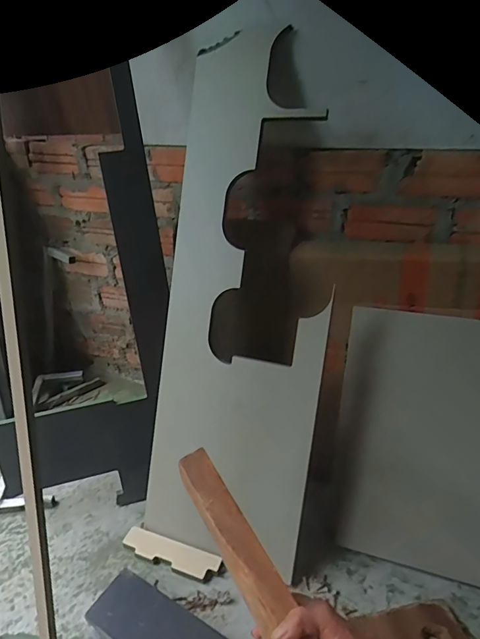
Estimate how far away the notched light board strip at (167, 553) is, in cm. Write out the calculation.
Edge pixels: (124, 536), (218, 571)
Actual size ≈ 19.2 cm
Size in the image = √((218 − 124)² + (571 − 536)²) = 100 px
Focal length ≈ 410 px
Depth = focal length × actual size ÷ size in the image = 410 × 19.2 ÷ 100 = 78.7 cm
